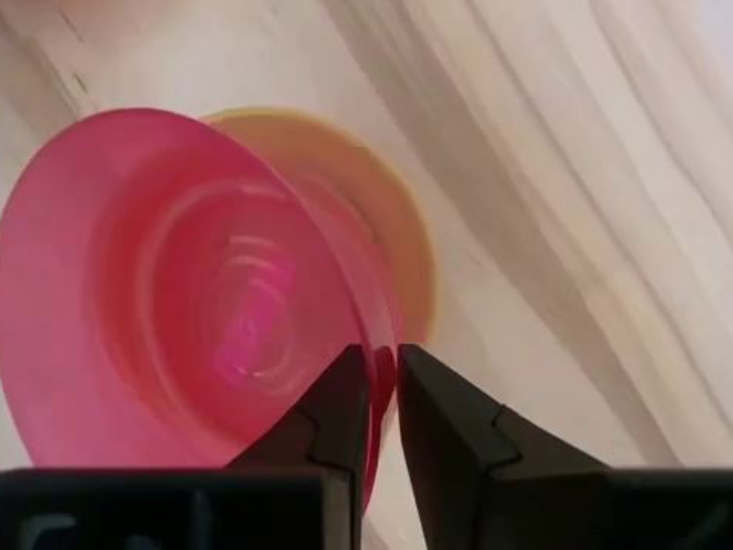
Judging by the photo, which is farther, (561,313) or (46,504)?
(561,313)

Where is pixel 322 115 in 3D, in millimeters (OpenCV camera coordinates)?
(-18, -66, 206)

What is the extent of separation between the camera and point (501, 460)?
0.199 ft

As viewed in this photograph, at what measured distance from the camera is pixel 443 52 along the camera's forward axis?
0.204m

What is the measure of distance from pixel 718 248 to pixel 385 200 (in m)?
0.146

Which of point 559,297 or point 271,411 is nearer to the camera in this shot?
point 271,411

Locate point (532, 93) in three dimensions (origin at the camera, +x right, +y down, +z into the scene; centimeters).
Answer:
(6.8, -7.5, 20.8)

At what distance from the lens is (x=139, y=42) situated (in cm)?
20.0

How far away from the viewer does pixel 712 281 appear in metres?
0.222

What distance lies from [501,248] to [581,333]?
53mm

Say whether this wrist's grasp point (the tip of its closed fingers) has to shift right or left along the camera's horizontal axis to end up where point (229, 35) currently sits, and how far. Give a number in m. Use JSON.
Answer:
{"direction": "left", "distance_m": 0.061}

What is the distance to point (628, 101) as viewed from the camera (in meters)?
0.209

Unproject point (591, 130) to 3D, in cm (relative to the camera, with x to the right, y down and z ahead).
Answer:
(9.4, -6.0, 21.1)

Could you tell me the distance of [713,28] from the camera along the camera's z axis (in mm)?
207

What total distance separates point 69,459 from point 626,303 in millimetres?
221

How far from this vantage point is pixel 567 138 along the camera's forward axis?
211mm

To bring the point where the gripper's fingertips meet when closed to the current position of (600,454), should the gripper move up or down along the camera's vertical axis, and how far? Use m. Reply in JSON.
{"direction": "down", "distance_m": 0.063}

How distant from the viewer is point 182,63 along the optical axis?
0.201 metres

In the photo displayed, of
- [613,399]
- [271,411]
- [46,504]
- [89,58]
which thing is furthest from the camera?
[613,399]

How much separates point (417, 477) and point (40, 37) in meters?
0.226

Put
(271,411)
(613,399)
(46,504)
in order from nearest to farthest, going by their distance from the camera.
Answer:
(46,504) → (271,411) → (613,399)

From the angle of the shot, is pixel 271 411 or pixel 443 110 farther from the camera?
pixel 443 110

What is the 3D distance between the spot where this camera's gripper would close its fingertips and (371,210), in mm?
113

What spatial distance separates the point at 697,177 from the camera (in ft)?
0.705

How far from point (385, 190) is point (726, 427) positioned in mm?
190

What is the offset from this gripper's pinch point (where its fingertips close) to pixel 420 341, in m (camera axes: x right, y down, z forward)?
(0.019, 0.010, 0.112)

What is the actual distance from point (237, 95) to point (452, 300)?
12.6 cm
